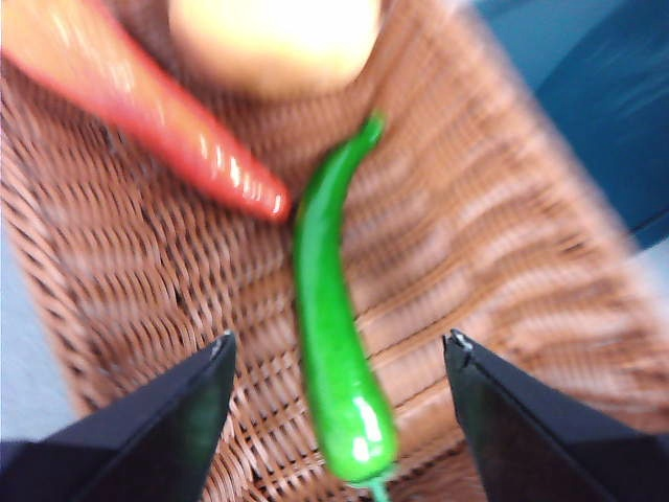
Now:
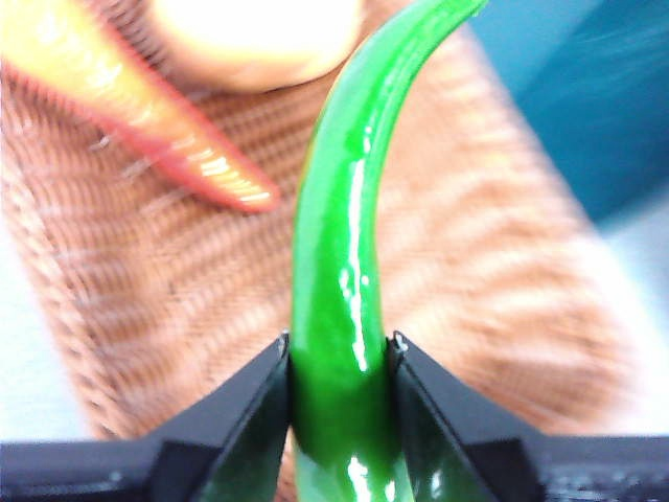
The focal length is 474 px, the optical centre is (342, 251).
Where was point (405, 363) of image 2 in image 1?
on the gripper
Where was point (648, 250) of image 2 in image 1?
out of view
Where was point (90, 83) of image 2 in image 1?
[99, 82]
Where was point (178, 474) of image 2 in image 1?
on the gripper
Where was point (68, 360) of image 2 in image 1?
[65, 376]
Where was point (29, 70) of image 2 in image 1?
[36, 67]
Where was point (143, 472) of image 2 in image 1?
on the gripper
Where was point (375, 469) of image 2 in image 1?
out of view
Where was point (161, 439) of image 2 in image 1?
on the gripper
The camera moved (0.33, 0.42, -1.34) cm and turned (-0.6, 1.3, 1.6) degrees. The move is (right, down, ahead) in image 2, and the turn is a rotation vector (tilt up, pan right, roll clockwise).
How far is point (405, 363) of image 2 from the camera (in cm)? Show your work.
Match in image 1: it moves with the camera, so can't triangulate
Depth: about 10.8 cm
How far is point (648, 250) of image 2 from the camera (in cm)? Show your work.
Match in image 1: out of view, so can't triangulate
Depth: about 25.7 cm
